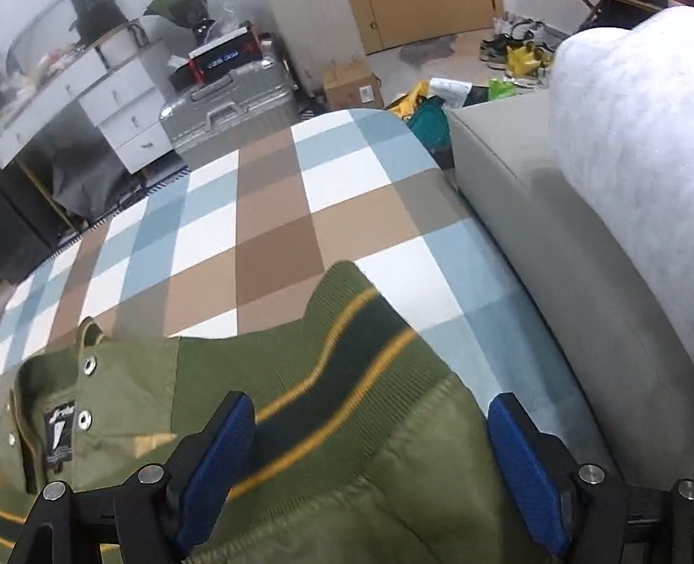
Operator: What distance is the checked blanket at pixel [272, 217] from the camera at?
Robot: The camera is 28cm from the checked blanket at pixel [272, 217].
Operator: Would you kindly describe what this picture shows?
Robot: A two-fingered gripper with blue pads is over a green garment with a dark and yellow striped ribbed band, lying on a blue, brown and white checked cloth in a cluttered room with a silver case, white drawers and a cardboard box in the background.
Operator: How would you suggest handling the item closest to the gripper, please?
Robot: Pinch the fabric gently by its ribbed edge and move it slowly so it doesn't snag or bunch up.
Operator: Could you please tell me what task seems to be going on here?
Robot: The gripper seems to be handling a piece of clothing laid on a flat surface, perhaps to fold or straighten it.
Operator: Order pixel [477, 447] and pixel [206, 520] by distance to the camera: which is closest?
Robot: That would be pixel [206, 520].
